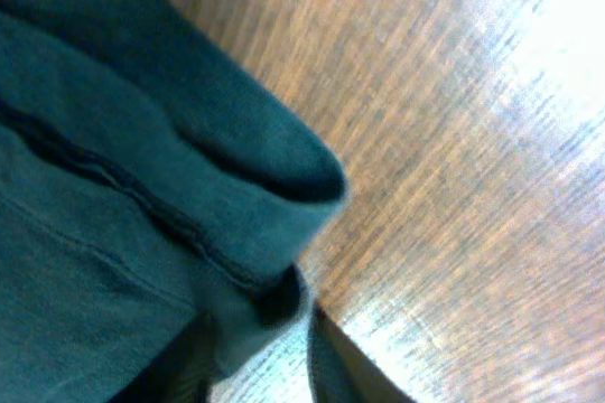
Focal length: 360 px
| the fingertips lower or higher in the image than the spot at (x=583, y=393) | higher |
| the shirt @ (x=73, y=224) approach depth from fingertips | 0.5 cm |
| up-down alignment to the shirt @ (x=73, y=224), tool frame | 2.9 cm up |
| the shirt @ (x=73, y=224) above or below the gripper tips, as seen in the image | above |
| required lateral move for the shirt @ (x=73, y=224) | left |
